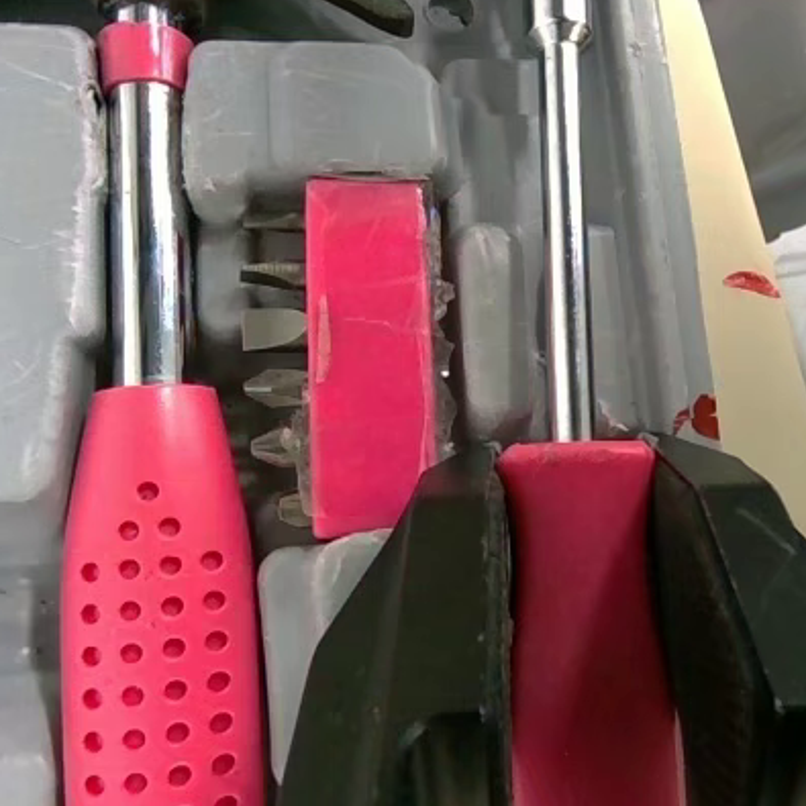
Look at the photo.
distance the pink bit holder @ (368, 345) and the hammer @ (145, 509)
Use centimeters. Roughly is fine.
The segment joining the pink bit holder @ (368, 345) and the hammer @ (145, 509) has a length of 3 cm.
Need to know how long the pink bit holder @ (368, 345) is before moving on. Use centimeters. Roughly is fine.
The overall length of the pink bit holder @ (368, 345) works out to 5 cm.
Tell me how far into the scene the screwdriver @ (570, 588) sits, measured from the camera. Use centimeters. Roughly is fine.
Looking through the camera, the screwdriver @ (570, 588) is about 9 cm away.
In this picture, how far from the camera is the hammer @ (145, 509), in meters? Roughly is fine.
From where the picture was taken, the hammer @ (145, 509) is about 0.09 m away.
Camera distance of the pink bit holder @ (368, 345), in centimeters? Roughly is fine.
Measured from the camera, the pink bit holder @ (368, 345) is 10 cm away.
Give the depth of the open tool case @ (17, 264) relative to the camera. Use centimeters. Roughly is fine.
Looking through the camera, the open tool case @ (17, 264) is about 10 cm away.
